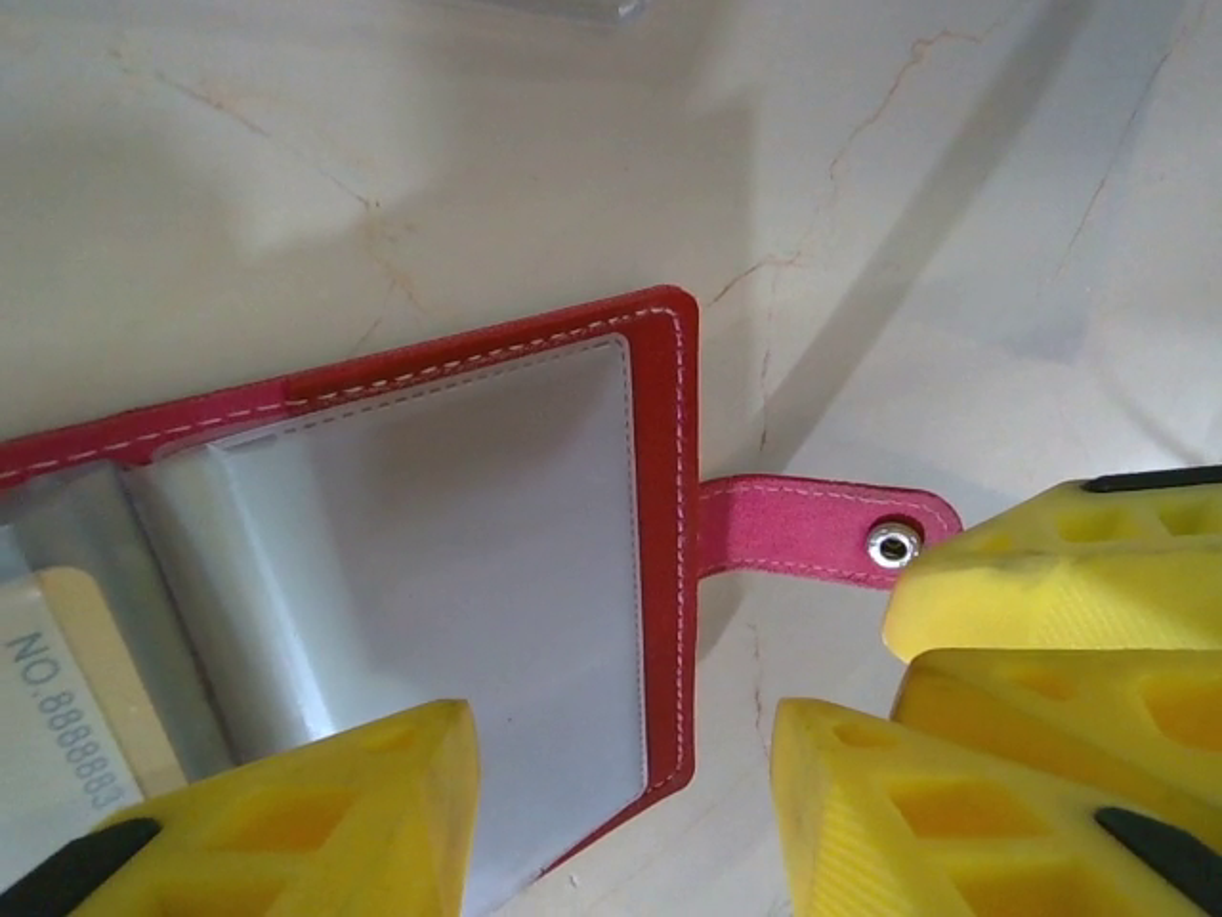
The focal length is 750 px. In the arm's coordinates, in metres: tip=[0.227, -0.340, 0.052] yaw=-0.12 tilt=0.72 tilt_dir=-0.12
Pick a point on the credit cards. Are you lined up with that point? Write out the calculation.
Credit cards: at (58, 698)
Where the gripper would land if lowered straight down: (512, 640)
Offset right in the image ≈ -0.051 m
Offset up in the image ≈ 0.021 m, after correcting for the viewing angle (in raw pixels, the point is below the landing spot)
Image right, in the arm's axes = (cos(yaw), sin(yaw)) = (cos(-0.12), sin(-0.12)) = (0.993, -0.120)
Image up, in the arm's axes = (-sin(yaw), cos(yaw)) = (0.120, 0.993)
Move = offset right × image right + offset up × image up = -0.051 × (0.993, -0.120) + 0.021 × (0.120, 0.993) = (-0.048, 0.027) m
Goal = tip + move = (0.227, -0.340) + (-0.048, 0.027) = (0.179, -0.313) m
Distance to move = √((-0.048)² + 0.027²) = 0.055 m
Lined up (within 0.02 m)? 0.055 ≥ 0.02, so no
